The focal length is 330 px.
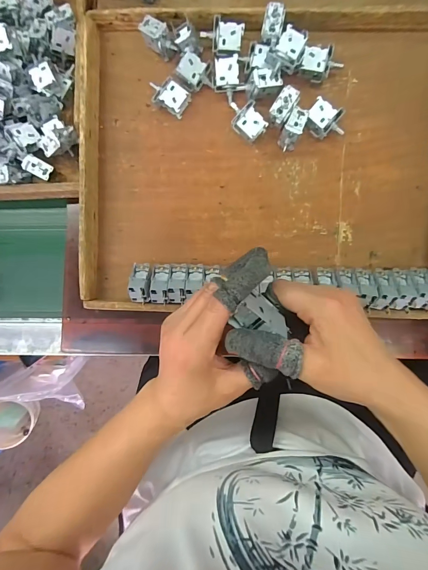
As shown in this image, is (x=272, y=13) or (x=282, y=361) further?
(x=272, y=13)

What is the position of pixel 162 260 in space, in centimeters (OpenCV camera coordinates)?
(-7.4, -3.6, 46.5)

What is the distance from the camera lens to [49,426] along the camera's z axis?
1183mm

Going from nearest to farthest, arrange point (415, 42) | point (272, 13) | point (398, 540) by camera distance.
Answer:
point (398, 540)
point (272, 13)
point (415, 42)

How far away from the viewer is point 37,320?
0.509m

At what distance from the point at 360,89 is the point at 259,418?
448mm

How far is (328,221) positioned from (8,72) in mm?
479

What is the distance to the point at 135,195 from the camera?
465 millimetres

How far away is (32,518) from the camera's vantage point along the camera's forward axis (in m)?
0.283

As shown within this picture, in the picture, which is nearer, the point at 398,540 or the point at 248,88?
the point at 398,540

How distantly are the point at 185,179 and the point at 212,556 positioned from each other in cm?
41.1

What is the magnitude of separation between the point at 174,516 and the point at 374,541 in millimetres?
126

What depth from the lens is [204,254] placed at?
0.463 m

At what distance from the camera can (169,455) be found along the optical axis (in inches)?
14.36

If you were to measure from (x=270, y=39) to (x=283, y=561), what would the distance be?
523 mm

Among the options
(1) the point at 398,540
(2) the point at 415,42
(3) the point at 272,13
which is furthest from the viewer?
(2) the point at 415,42

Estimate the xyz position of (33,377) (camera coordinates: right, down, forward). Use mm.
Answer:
(-466, 239, 840)

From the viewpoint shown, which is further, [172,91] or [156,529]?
[172,91]

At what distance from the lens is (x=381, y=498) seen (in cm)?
23.5

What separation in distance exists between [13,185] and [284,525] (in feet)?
1.706

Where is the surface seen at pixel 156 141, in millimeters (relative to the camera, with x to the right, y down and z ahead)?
(-81, -202, 461)

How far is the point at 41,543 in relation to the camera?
27.0cm

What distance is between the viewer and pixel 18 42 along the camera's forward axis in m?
0.448
